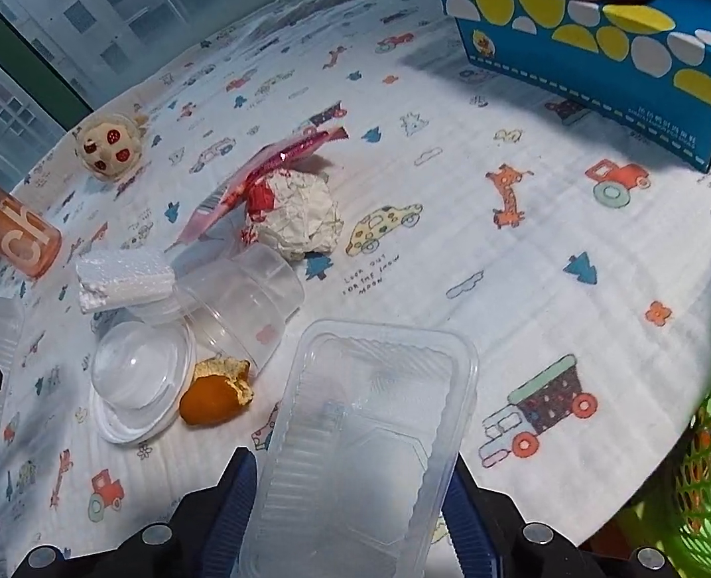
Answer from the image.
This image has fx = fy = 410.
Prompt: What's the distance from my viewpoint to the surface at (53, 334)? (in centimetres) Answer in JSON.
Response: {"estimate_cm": 33.2}

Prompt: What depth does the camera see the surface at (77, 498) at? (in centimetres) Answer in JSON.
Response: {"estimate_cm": 21.6}

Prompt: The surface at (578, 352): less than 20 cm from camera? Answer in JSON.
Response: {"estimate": true}

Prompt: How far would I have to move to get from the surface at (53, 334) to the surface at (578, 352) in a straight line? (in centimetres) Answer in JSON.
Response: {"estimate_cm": 44.1}

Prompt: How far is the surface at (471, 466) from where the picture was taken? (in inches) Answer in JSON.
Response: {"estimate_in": 5.9}

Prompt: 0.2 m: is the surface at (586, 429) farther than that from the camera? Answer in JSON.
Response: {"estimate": false}

